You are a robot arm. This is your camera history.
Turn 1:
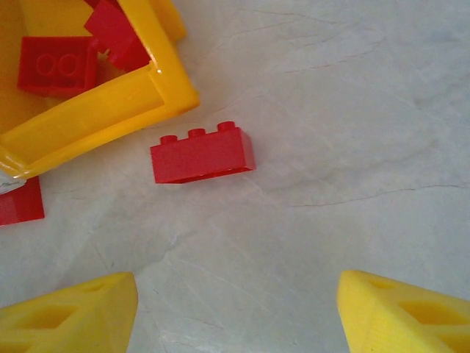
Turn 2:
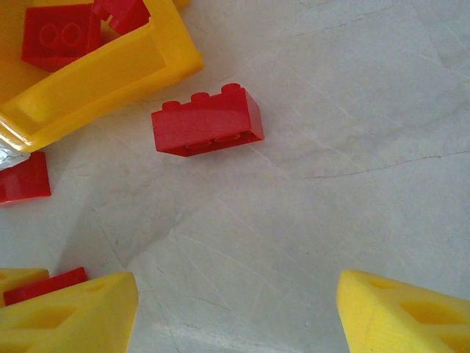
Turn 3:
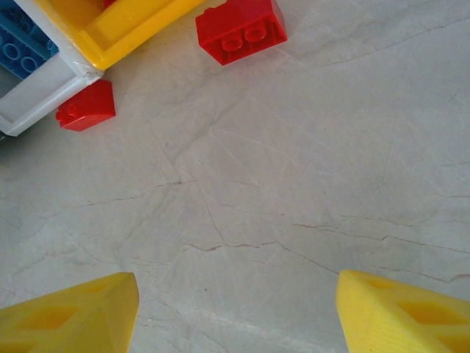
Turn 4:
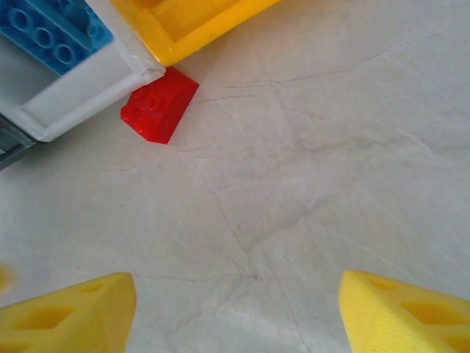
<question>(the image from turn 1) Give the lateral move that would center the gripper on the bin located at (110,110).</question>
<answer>6.3 centimeters to the left.</answer>
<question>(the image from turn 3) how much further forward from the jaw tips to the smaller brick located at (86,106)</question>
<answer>16.9 centimeters.</answer>
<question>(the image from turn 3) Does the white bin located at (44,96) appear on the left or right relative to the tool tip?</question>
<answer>Left.</answer>
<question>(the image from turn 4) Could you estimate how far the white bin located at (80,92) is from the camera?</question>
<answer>18.9 centimeters.</answer>
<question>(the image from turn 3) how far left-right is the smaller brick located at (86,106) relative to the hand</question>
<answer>12.1 centimeters to the left.</answer>
